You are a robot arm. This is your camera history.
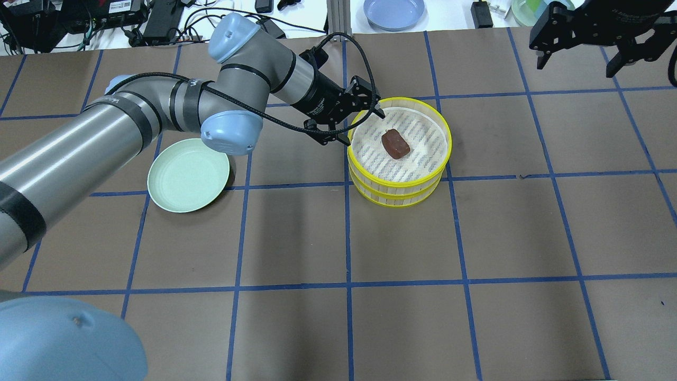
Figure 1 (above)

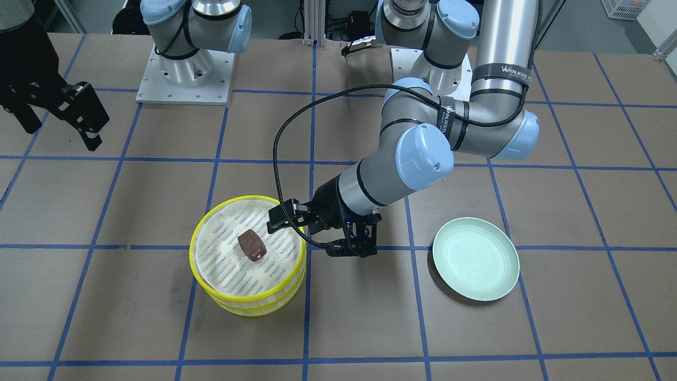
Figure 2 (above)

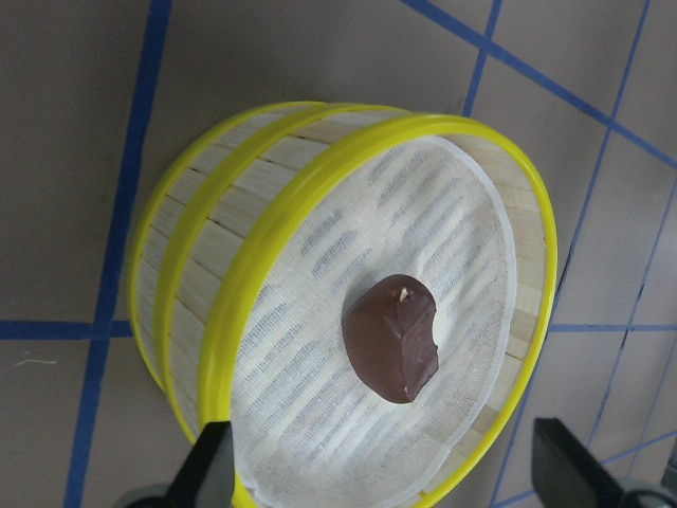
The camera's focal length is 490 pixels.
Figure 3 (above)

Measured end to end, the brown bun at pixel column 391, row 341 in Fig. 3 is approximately 0.066 metres.
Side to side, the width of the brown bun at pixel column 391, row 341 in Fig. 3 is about 0.046 metres.
